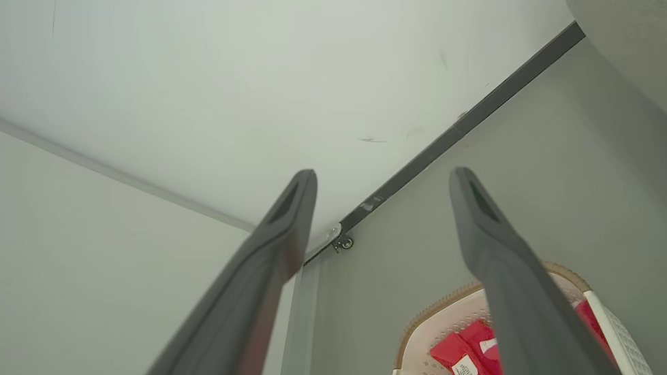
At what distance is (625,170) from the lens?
44.7cm

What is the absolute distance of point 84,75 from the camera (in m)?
0.763

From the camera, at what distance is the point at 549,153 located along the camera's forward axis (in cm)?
57.5

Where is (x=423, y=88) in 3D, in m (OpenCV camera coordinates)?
(0.190, -0.211, 0.703)

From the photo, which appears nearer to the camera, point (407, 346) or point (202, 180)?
point (407, 346)

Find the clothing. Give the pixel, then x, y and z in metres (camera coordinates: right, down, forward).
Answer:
(467, 348), at (0.175, 0.212, 0.420)

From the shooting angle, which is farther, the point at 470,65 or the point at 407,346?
the point at 470,65

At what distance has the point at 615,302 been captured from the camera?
393 millimetres

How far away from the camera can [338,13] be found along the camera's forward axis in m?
0.622

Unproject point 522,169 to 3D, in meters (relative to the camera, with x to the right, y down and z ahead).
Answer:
(0.362, -0.036, 0.614)

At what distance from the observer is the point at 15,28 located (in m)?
0.701

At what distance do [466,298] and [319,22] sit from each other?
539 mm

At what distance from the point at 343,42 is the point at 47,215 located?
79.7cm

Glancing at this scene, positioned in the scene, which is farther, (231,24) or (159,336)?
(159,336)

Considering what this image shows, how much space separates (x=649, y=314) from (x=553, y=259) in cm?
14.4

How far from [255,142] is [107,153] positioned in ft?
1.303

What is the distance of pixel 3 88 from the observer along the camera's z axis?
2.644ft

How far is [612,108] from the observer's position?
50.0 centimetres

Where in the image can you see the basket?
(426, 324)
